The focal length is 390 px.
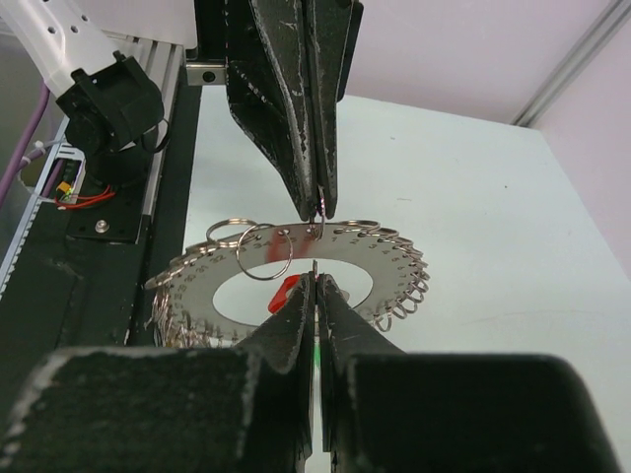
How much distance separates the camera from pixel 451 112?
854mm

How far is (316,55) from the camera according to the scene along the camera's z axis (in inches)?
6.13

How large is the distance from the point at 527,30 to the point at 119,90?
70.2 cm

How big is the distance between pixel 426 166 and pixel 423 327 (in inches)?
12.05

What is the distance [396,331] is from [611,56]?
2.212ft

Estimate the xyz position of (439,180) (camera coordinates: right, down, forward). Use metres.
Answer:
(0.203, -0.099, 0.655)

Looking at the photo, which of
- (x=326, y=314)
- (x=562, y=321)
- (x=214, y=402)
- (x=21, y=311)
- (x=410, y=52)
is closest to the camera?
(x=214, y=402)

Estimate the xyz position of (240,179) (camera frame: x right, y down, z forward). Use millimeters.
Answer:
(-111, -82, 536)

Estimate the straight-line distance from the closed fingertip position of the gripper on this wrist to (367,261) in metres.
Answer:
0.081

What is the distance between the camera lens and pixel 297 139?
159 mm

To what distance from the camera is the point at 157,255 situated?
447 millimetres

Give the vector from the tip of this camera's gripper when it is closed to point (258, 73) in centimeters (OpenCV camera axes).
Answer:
(-2.7, -9.2, 2.5)

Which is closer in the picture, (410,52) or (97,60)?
(97,60)

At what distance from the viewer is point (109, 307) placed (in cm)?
38.9

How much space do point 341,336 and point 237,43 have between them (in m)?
0.146

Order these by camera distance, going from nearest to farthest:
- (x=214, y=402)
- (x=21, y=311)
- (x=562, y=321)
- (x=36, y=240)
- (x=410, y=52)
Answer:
(x=214, y=402) → (x=21, y=311) → (x=36, y=240) → (x=562, y=321) → (x=410, y=52)

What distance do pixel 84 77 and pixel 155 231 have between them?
7.06 inches

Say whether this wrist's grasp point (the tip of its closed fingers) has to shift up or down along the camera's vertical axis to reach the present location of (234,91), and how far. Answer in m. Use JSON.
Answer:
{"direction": "up", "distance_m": 0.087}

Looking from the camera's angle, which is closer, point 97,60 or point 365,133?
point 97,60

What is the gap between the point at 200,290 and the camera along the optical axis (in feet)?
0.756

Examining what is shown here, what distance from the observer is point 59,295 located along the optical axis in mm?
379

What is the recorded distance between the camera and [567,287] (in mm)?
585

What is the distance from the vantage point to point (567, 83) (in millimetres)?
775

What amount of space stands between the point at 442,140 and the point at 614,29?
14.17 inches

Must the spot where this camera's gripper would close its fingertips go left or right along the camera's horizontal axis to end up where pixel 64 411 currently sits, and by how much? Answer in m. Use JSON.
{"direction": "left", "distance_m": 0.020}

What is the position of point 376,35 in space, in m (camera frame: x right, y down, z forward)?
(0.104, -0.376, 0.708)

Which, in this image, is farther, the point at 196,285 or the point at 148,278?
the point at 148,278
